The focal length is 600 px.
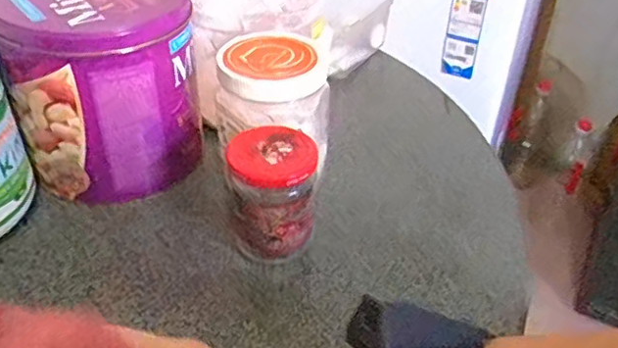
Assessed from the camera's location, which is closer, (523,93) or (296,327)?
(296,327)

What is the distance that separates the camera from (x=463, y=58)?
1.161 metres

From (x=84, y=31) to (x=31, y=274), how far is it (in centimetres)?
18.4

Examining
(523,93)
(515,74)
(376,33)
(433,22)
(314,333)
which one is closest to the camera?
(314,333)

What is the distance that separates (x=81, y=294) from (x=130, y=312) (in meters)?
0.043

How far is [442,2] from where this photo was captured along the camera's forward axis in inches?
44.10

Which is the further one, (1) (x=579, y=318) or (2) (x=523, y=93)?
(2) (x=523, y=93)

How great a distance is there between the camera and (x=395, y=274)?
46.8 cm

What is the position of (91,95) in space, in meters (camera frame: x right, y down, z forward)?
(-0.161, -0.058, 0.455)

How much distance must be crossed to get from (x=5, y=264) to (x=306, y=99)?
0.260 m

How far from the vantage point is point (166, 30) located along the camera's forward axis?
1.541 feet

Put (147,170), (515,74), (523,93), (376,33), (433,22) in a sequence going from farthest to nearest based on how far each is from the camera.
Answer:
(523,93) → (515,74) → (433,22) → (376,33) → (147,170)

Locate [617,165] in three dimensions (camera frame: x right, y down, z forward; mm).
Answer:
(708, -20, 1360)

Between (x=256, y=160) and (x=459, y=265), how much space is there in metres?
0.182

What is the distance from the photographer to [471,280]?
1.517ft

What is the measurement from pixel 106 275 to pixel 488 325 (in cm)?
28.5

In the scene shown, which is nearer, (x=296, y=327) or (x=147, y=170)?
(x=296, y=327)

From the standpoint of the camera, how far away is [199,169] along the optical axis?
0.557m

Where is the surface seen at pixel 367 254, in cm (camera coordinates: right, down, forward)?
(4.7, 6.4, 48.5)

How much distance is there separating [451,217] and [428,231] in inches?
1.05

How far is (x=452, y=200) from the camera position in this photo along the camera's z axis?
0.531 m

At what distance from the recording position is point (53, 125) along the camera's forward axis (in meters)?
0.474

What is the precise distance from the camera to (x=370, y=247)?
49.3 cm
